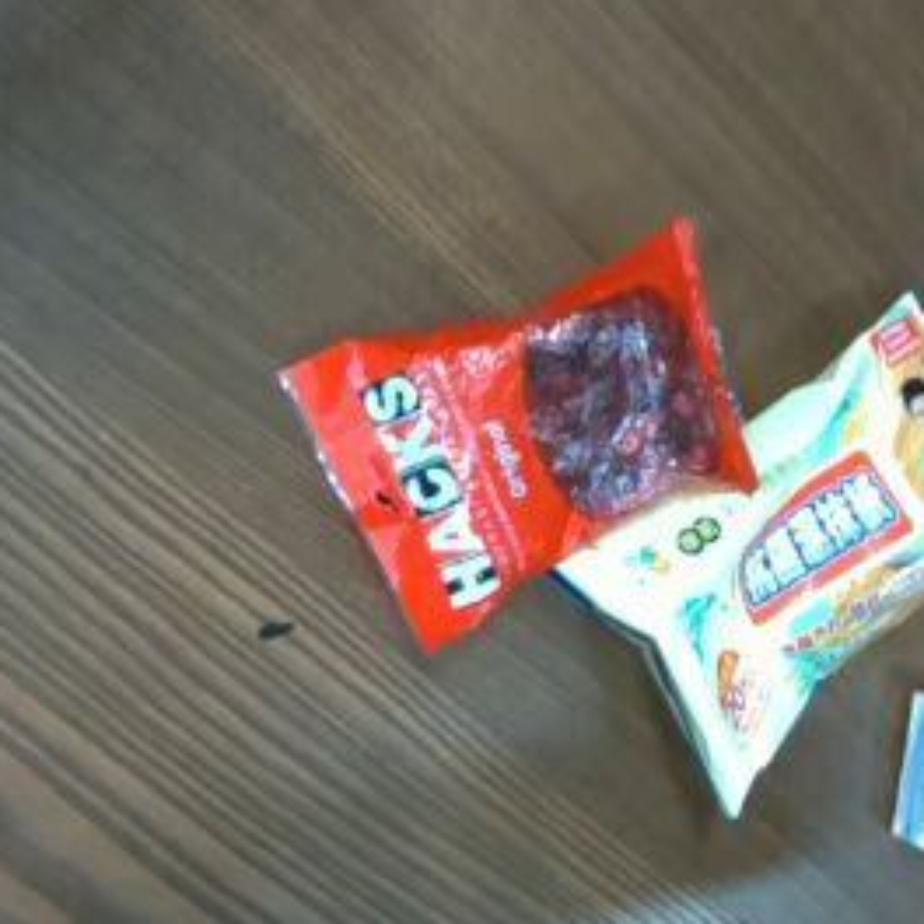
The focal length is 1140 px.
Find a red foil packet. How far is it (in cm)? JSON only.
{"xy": [509, 428], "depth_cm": 40.9}
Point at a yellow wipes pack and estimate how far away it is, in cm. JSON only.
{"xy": [757, 582], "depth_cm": 47.1}
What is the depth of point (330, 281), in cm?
40.9
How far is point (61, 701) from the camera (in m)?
0.382
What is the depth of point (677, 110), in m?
0.466
